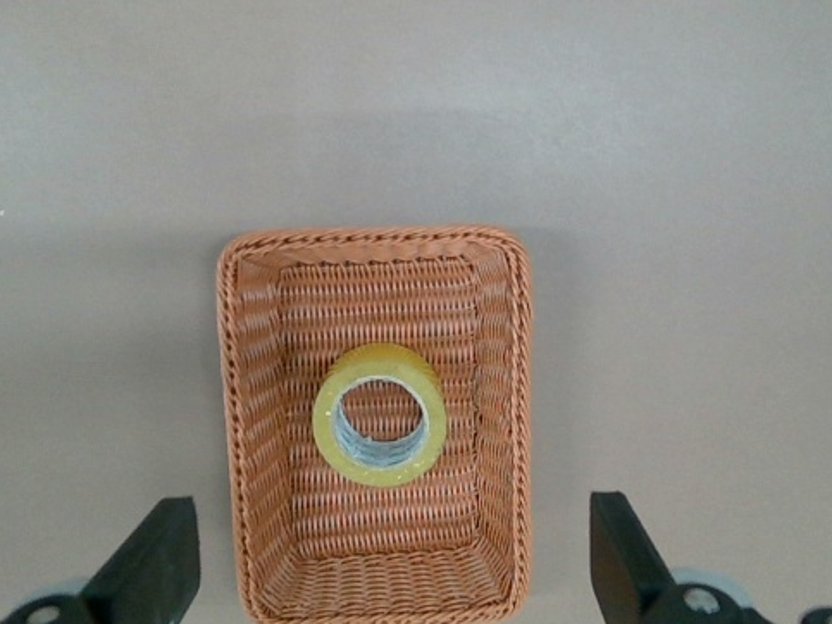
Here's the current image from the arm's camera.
The tape seen at (374, 462) lies to the gripper's left.
Along the tool axis, the tape seen at (374, 462) sits beyond the tool tip by 379mm.
